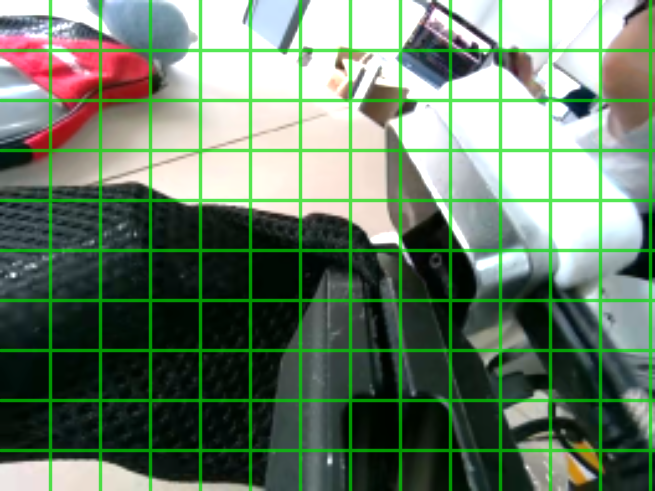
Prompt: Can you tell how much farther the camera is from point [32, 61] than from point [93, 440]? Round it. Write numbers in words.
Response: Seven inches

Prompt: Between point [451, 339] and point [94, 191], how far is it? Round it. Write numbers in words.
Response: Four inches

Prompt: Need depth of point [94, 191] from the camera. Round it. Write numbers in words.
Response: Four inches

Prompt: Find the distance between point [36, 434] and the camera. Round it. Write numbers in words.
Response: Four inches

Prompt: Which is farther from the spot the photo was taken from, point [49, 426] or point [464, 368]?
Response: Point [49, 426]

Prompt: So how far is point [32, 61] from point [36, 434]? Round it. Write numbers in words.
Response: Eleven inches

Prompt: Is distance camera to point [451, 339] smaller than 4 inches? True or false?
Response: True

